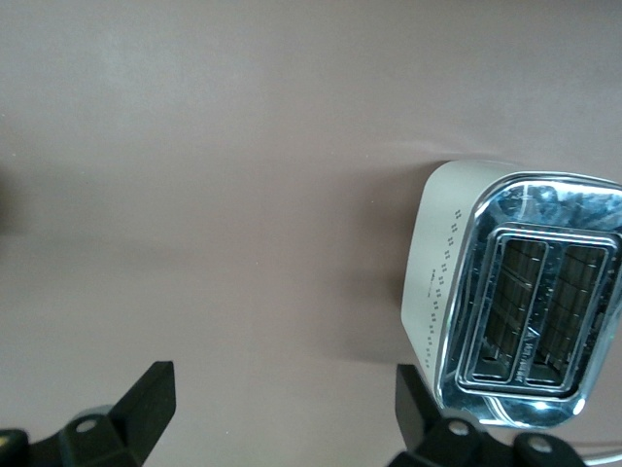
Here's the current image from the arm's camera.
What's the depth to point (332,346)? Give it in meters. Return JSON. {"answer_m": 0.546}
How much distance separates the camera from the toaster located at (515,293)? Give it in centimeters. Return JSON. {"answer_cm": 34.1}
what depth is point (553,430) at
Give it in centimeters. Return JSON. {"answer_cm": 58.5}
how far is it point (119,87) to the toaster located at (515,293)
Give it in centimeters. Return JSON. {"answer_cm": 49.5}
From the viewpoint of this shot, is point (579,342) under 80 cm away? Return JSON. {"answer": true}
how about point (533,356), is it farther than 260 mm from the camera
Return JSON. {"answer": true}
